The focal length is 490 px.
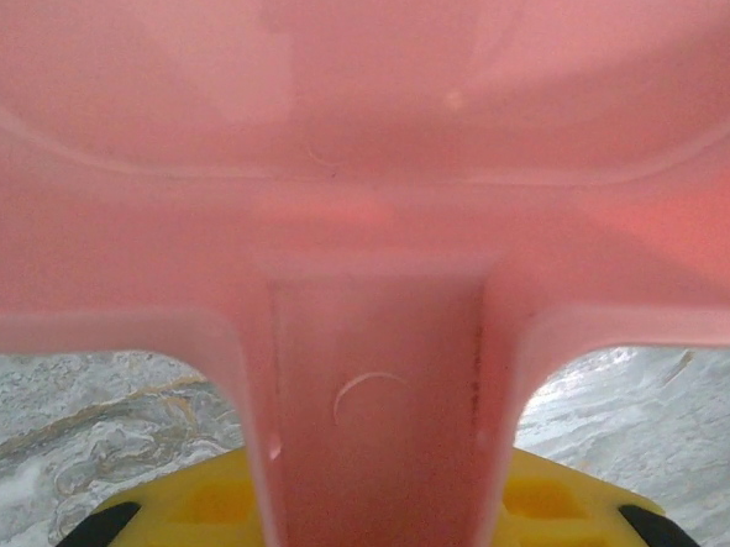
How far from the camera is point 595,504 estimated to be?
0.063 meters

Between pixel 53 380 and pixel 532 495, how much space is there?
0.243 meters

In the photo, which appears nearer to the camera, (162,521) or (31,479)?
(162,521)

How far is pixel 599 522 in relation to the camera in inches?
2.31

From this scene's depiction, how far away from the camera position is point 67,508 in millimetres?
245

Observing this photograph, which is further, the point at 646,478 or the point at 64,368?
the point at 646,478

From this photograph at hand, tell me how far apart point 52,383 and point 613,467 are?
304 millimetres

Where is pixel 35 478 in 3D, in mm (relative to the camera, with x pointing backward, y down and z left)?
(-241, 103, 165)

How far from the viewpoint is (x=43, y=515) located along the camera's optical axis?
244 millimetres

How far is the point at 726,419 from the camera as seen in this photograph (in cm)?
27.8

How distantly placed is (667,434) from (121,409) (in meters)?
0.299

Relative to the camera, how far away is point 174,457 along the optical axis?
247mm

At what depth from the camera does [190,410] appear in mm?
245

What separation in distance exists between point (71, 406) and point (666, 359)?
0.317 m

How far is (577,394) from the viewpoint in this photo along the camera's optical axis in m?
0.266

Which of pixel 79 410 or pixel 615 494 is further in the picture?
pixel 79 410

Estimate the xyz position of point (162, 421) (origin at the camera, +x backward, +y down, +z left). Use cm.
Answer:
(-24.4, 7.5, 10.2)

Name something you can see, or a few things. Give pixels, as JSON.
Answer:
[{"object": "pink dustpan", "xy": [365, 162]}]
